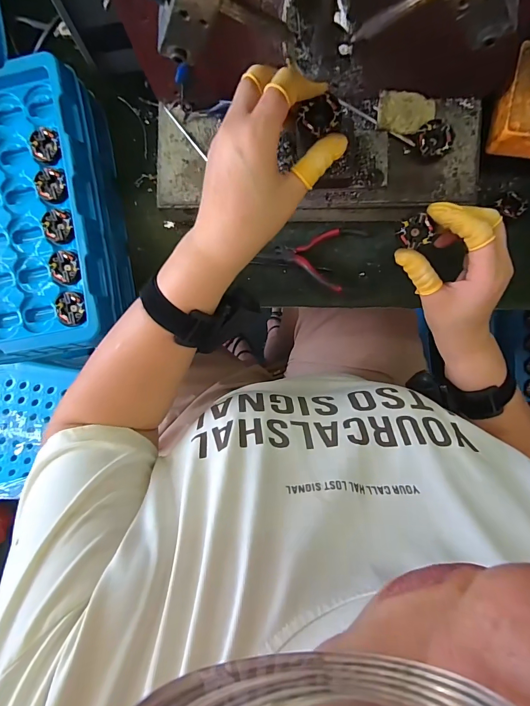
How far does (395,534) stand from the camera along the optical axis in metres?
0.226

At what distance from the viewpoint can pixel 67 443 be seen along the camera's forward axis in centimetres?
28.6

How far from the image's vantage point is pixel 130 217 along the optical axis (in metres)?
0.404

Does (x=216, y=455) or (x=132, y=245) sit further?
(x=132, y=245)

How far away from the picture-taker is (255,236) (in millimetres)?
264

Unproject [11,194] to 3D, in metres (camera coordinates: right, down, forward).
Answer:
(-0.252, -0.157, 0.356)

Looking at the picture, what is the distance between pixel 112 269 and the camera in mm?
363

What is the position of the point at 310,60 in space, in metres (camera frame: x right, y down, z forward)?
(0.025, -0.163, 0.200)

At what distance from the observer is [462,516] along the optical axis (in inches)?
9.20

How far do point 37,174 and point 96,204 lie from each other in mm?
59

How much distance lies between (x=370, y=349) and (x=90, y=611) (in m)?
0.438

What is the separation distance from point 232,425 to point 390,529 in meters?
0.134

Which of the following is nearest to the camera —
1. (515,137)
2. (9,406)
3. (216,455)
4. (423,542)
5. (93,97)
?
(423,542)

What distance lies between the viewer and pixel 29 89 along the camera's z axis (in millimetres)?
348

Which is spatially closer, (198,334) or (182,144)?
(198,334)

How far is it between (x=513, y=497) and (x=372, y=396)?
12.4 cm

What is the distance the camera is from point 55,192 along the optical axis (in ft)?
1.137

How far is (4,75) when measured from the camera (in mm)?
339

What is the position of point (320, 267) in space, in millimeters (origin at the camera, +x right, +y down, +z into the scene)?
(59, -90, 380)

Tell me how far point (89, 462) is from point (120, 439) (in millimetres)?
30

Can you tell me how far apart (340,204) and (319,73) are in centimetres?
14.1

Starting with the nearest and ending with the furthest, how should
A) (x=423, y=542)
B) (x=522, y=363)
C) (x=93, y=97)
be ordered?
(x=423, y=542) < (x=93, y=97) < (x=522, y=363)
